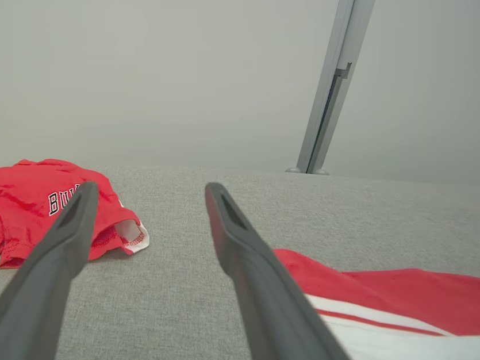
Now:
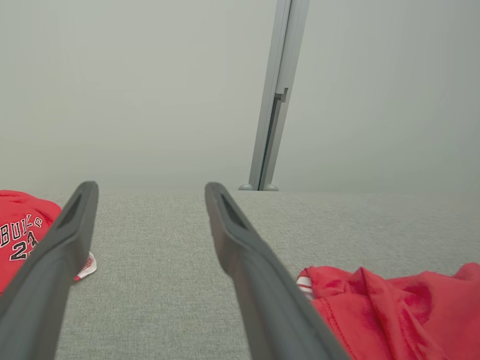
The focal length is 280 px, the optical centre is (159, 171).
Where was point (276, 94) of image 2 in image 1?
[337, 70]
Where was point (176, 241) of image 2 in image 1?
hidden
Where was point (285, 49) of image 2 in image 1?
[351, 18]
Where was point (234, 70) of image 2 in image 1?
[291, 41]
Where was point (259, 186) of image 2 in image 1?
[308, 170]
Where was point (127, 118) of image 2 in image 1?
[171, 92]
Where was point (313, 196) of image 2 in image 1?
[379, 183]
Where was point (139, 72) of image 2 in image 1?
[186, 41]
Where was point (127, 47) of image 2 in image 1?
[175, 14]
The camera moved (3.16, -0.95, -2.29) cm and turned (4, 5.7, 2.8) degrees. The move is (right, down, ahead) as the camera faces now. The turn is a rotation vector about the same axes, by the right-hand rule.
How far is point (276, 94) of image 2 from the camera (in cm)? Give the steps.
Match in image 1: (337, 70)
Lens distortion: small
Without the rotation = (337, 70) rotated by (-4, -5.7, -2.8) degrees = (293, 89)
Parallax in x = 293 − 276 = 17 px
Pixels from centre = 293 − 159 = 134 px
Depth = (focal length × move right − pixels from centre × move ahead) / parallax = (280 × 3.16 − 134 × (-2.29)) / 17 = (884.8 − (-306.86)) / 17 = 1191.66 / 17 = 70.1 cm
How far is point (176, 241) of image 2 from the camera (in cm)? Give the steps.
Match in image 1: hidden, so can't triangulate
Depth by eye ≈ 33.3 cm
